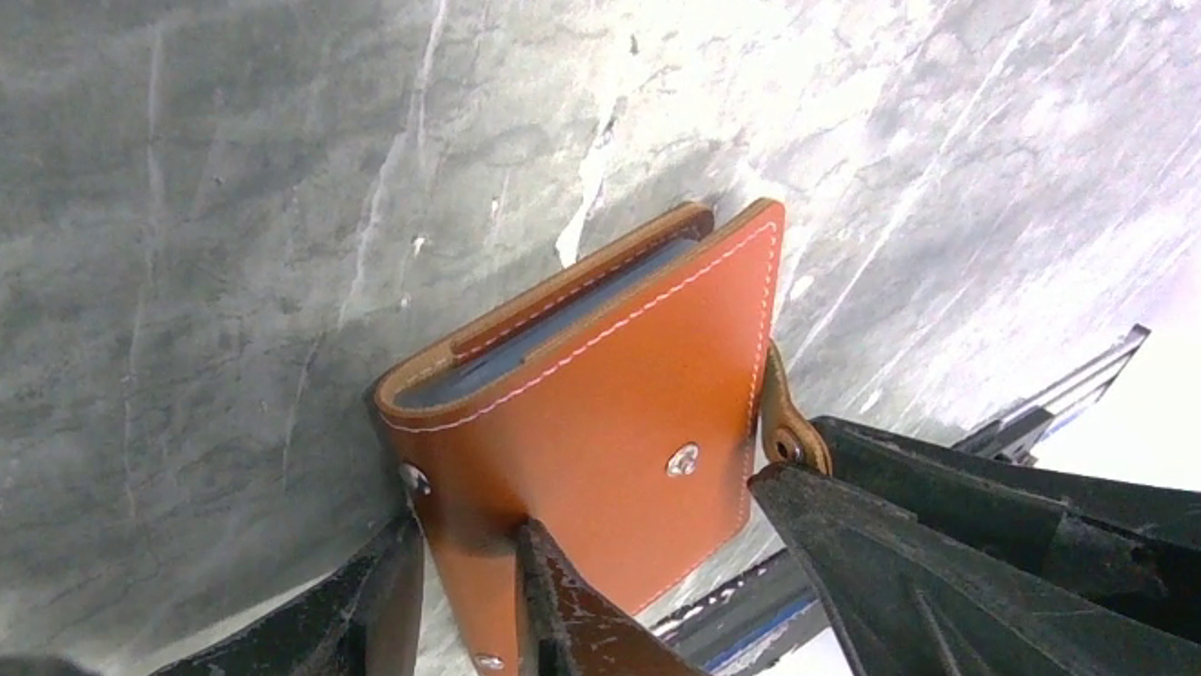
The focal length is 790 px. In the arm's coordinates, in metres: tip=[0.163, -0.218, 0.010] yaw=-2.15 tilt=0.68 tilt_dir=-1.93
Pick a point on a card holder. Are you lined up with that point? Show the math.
Card holder: at (567, 413)
Going straight down, the gripper lands at: (467, 527)
Gap right in the image ≈ 0.014 m
Gap up in the image ≈ 0.027 m
Image right, in the arm's axes = (cos(yaw), sin(yaw)) = (cos(-2.15), sin(-2.15)) = (-0.547, -0.837)
Image up, in the arm's axes = (-sin(yaw), cos(yaw)) = (0.837, -0.547)
Move = gap right · image right + gap up · image up = 0.014 · (-0.547, -0.837) + 0.027 · (0.837, -0.547) = (0.015, -0.026) m
New position = tip + move = (0.163, -0.218) + (0.015, -0.026) = (0.178, -0.244) m
Distance to move = √(0.015² + (-0.026)²) = 0.030 m
Lined up (within 0.02 m)? 0.030 ≥ 0.02, so no
